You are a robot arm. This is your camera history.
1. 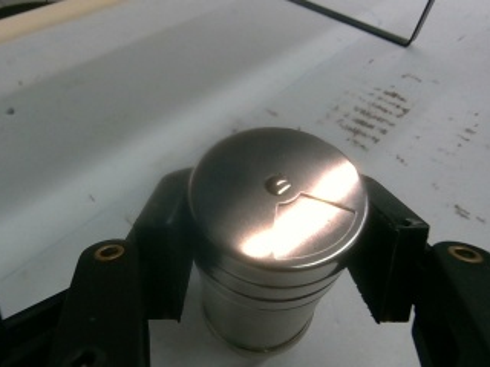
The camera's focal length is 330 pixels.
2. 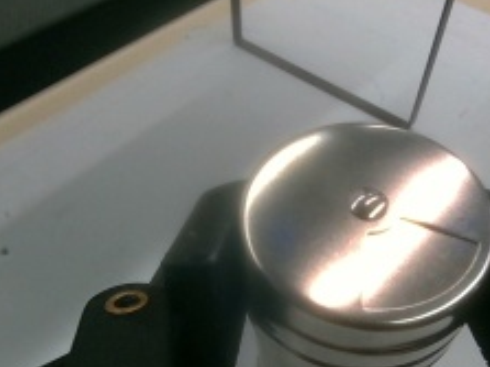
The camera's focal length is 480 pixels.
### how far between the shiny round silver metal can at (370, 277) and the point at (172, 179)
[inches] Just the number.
12.7

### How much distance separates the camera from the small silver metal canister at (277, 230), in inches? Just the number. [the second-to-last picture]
2.4

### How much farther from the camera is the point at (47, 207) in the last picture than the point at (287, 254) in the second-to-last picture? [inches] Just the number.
11.9

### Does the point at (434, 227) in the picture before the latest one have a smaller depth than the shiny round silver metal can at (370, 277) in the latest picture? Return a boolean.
false

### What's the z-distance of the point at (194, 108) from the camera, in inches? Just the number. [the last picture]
16.8

